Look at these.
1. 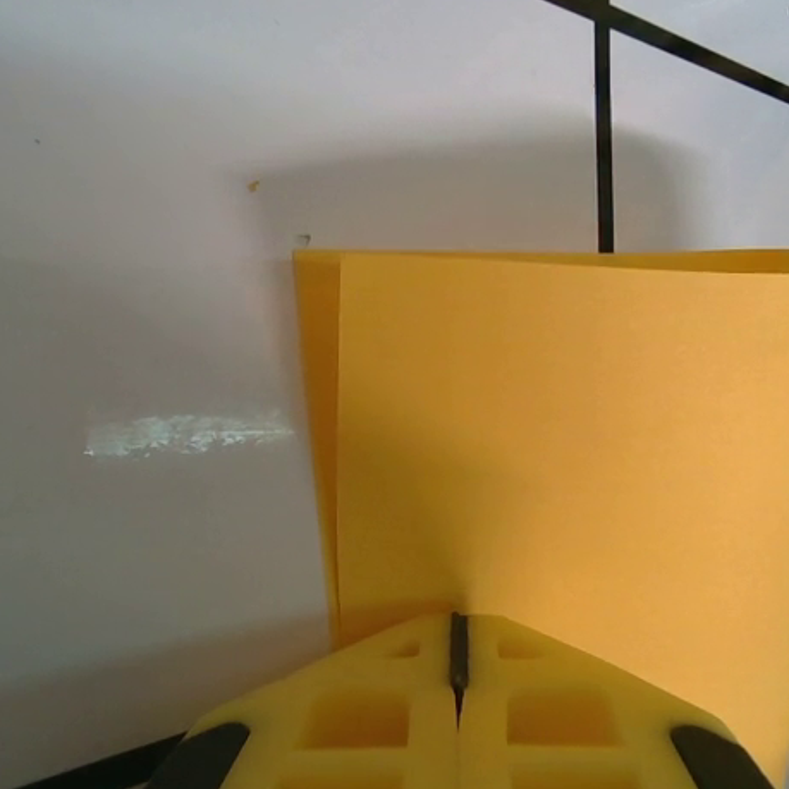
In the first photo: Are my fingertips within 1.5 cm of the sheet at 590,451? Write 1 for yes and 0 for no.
0
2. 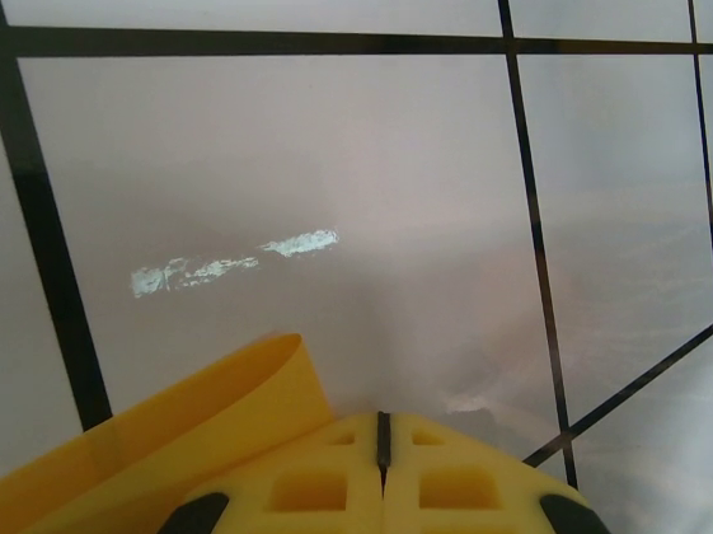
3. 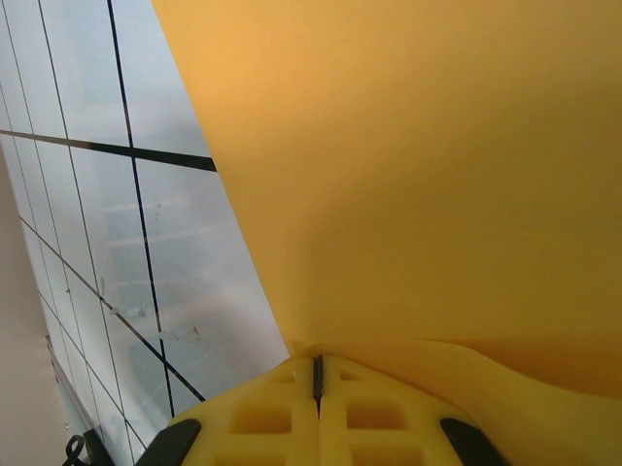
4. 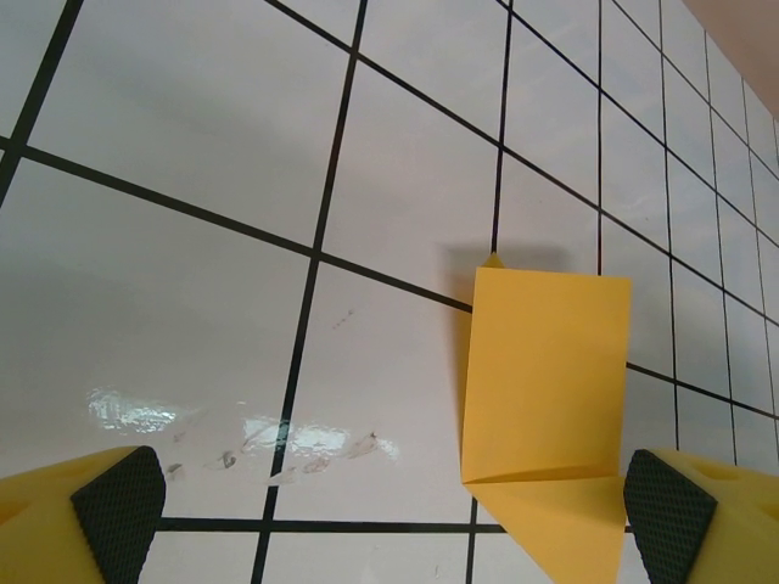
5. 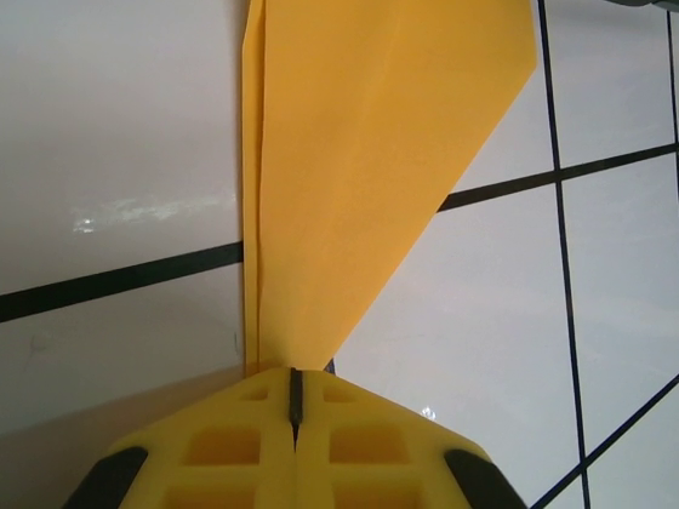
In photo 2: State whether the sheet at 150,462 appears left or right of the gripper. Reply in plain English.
To line up with the sheet at 150,462, the gripper must shift left.
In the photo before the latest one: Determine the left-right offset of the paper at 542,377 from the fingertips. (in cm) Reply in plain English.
Centering the tool tip on the paper at 542,377 calls for a sideways translation of 7.2 cm right.
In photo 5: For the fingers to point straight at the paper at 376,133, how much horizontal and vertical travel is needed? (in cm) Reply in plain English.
The in-plane displacement between the gripper axis and the paper at 376,133 amounts to 1.8 cm right and 4.1 cm up.
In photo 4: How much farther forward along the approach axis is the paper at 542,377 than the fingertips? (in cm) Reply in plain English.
Only counting the approach direction, the paper at 542,377 is forward of the fingertip plane by 11.9 cm.
